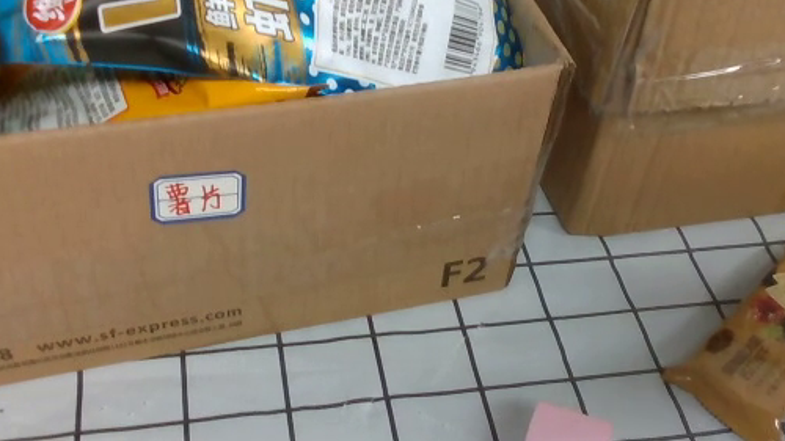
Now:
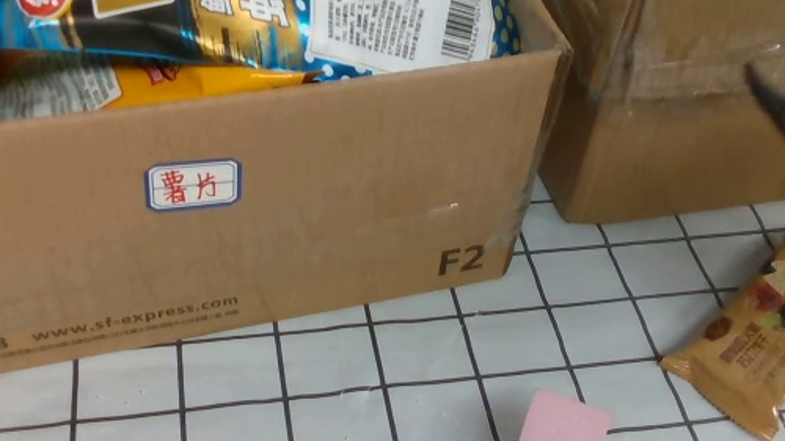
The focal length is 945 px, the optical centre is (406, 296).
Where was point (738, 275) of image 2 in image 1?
[740, 287]
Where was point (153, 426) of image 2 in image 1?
[157, 437]
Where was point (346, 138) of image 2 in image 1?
[349, 151]
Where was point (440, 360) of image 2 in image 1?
[443, 371]
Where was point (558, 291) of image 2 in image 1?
[560, 302]
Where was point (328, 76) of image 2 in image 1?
[332, 89]
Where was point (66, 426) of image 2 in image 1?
[71, 437]
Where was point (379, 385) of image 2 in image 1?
[382, 396]
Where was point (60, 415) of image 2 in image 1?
[65, 426]
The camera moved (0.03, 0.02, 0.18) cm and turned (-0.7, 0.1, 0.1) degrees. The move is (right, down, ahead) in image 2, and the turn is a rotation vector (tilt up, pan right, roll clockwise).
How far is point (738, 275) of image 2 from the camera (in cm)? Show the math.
Match in image 1: (740, 287)
Lens distortion: small
Without the rotation = (740, 287) rotated by (0.7, -0.1, -0.1) degrees = (738, 275)
Disparity in x = 738 - 738 = 0 px, too small to triangulate
Depth by eye: about 52.5 cm
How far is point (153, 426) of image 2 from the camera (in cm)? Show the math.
Match in image 1: (157, 437)
Lens distortion: small
Without the rotation = (157, 437) rotated by (0.7, -0.1, -0.1) degrees = (156, 426)
Disparity in x = 156 - 153 = 3 px, too small to triangulate
Depth by eye: about 43.1 cm
